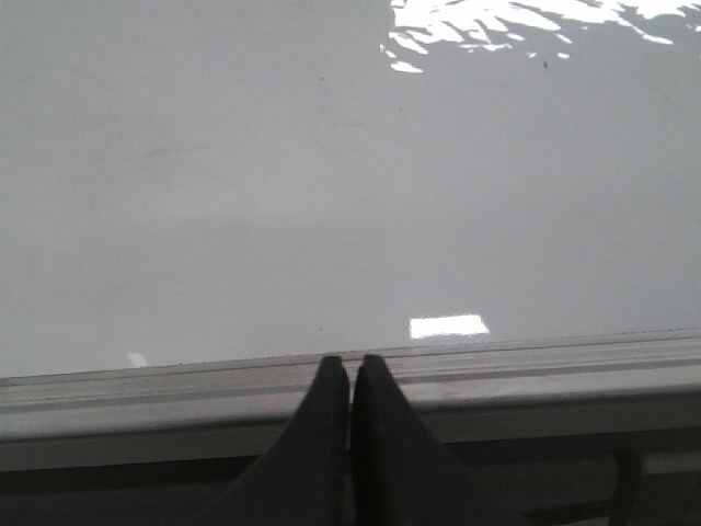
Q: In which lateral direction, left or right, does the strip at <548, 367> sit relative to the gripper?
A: Right.
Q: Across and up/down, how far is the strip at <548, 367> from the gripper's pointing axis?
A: 6.6 cm right; 3.0 cm down.
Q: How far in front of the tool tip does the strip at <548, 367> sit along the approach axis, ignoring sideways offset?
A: Approximately 5.5 cm.
